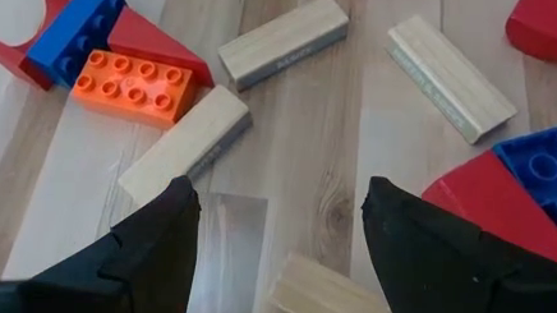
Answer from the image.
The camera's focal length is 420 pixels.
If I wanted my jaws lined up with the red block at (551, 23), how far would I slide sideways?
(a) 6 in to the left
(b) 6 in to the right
(b)
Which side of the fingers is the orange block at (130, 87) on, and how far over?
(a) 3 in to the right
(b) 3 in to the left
(b)
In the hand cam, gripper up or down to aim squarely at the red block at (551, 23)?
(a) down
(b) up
(b)
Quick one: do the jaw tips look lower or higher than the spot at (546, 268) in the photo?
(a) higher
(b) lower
(a)
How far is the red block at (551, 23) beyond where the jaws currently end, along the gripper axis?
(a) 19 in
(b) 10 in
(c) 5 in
(c)
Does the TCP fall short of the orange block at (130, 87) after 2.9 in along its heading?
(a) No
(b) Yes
(b)
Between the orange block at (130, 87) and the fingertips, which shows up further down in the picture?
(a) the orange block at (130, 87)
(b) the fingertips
(b)
